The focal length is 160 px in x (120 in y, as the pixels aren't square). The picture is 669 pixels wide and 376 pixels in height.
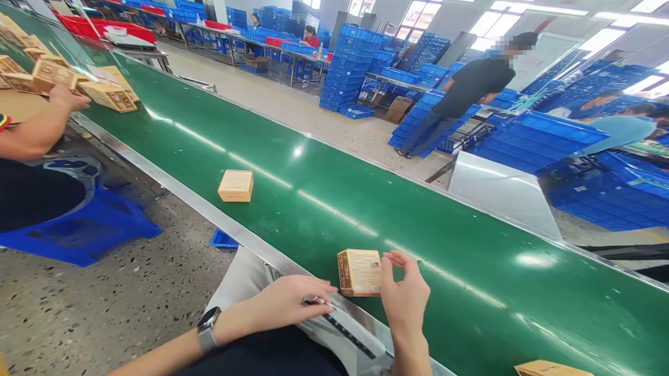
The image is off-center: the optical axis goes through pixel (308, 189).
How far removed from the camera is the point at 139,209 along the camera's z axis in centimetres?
114.3

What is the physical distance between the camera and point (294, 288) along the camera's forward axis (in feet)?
0.785

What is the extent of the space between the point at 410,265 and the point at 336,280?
6.62 inches

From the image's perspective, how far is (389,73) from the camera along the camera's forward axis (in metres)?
2.513

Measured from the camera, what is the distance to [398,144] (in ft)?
7.277

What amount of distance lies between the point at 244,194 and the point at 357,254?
338 millimetres

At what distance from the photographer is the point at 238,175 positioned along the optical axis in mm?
469

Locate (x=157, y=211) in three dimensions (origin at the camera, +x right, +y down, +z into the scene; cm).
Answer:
(-110.3, 21.0, 119.5)

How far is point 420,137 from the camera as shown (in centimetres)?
195.5

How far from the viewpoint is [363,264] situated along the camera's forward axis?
336 mm

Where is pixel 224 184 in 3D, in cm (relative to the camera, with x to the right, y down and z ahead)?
(-22.8, -1.6, 44.2)

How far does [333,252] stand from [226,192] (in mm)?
342

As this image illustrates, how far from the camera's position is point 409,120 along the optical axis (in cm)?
204.7

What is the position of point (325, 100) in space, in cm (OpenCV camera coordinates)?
(28.5, -199.7, 278.0)

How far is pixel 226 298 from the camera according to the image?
426 mm
